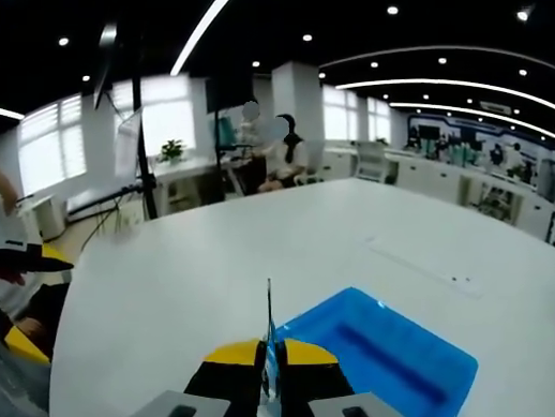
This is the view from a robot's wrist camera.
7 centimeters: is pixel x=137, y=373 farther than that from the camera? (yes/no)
yes
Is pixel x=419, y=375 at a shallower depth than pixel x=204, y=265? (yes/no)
yes
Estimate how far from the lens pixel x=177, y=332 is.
22.4 centimeters
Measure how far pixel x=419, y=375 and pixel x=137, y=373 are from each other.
29.1 centimeters
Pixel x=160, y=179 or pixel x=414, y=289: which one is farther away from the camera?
pixel x=160, y=179
